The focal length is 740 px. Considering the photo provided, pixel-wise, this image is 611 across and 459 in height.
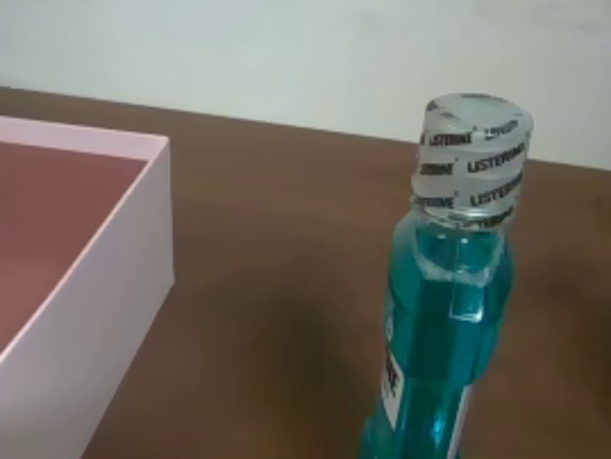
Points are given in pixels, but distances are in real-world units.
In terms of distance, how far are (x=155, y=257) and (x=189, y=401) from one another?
0.078 m

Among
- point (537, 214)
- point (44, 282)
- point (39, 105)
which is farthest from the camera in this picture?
point (39, 105)

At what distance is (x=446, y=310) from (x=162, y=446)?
6.67 inches

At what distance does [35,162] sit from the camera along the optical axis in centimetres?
38.2

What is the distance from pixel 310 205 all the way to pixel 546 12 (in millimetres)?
235

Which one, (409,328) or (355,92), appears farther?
(355,92)

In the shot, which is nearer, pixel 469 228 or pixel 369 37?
pixel 469 228

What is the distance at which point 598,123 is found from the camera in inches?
23.25

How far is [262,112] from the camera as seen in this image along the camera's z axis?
0.644 m

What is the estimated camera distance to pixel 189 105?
25.74 inches

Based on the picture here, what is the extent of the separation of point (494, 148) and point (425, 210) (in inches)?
1.09

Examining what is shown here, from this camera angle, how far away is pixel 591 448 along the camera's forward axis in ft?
1.125

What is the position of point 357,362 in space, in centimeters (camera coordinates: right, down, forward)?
(2.7, 6.9, 38.5)

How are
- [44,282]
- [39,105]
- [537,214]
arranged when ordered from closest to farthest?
[44,282], [537,214], [39,105]

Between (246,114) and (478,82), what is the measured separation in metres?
0.200

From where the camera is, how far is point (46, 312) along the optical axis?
0.834 feet

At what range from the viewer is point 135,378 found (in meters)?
0.361

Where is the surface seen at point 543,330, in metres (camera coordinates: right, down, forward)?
(0.134, 0.057, 0.419)

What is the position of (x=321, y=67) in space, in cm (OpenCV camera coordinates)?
(1.3, -13.6, 61.3)

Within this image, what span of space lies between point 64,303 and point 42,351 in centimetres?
2.2

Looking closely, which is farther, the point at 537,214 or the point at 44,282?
the point at 537,214

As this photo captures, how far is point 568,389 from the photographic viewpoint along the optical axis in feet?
1.238

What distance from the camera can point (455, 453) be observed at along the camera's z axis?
0.249 meters
